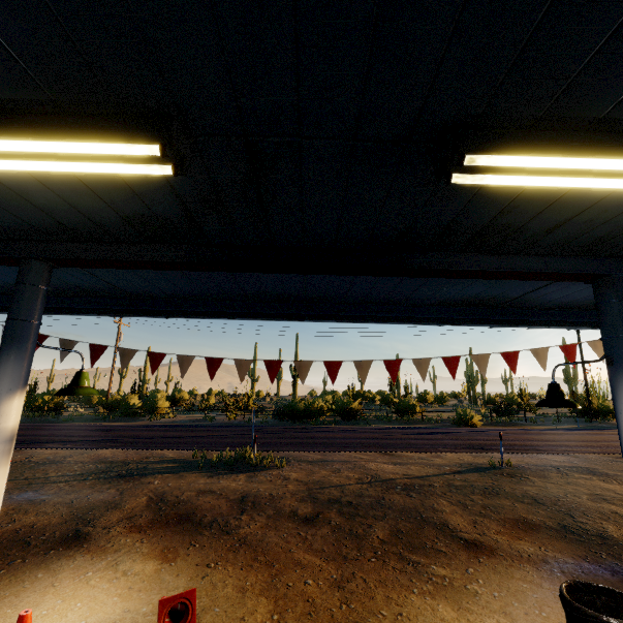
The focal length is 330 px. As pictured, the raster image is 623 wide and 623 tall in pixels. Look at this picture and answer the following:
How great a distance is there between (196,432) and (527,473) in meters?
15.2

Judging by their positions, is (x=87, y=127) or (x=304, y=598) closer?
(x=87, y=127)

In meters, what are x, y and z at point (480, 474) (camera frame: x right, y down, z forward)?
(5.24, 5.04, 10.19)

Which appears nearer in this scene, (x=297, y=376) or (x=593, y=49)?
(x=593, y=49)

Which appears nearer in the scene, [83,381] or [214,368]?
[83,381]

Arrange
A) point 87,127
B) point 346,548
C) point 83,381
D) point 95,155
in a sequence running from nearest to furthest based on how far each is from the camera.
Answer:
point 87,127
point 95,155
point 83,381
point 346,548

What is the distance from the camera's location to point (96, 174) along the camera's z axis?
2.40m

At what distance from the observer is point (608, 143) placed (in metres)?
1.83

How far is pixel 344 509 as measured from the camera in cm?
743

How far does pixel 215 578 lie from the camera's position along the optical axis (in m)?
4.90

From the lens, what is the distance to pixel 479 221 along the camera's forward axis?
291 centimetres

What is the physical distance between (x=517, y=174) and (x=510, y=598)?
18.7 ft

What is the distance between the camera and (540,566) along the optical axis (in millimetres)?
5400

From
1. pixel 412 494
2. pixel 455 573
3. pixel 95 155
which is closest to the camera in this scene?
pixel 95 155

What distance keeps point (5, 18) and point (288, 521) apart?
7886mm

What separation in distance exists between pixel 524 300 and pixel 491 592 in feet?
14.2

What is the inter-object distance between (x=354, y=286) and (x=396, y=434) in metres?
15.3

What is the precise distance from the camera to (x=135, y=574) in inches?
194

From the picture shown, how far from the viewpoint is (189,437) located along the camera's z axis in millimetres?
16219

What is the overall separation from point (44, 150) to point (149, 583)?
223 inches

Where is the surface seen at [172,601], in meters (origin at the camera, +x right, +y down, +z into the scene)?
(-1.62, 3.37, 3.87)

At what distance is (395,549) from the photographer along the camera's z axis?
586 cm

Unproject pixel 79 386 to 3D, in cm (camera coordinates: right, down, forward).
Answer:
(-298, 97, 428)
